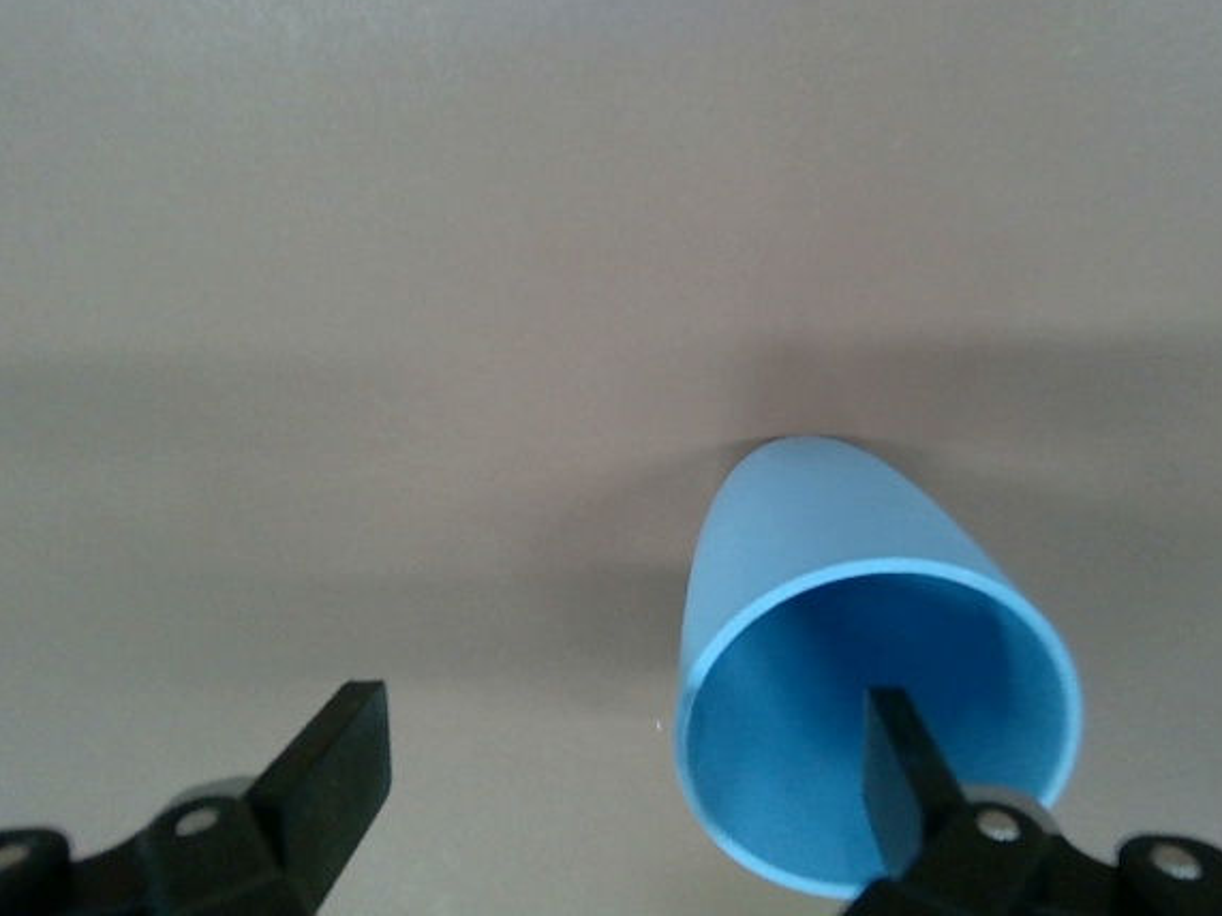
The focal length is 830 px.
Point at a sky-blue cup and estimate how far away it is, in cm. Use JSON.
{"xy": [771, 711], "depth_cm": 20.8}
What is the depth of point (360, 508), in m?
0.26
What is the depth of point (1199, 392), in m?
0.24
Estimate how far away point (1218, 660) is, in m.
0.27
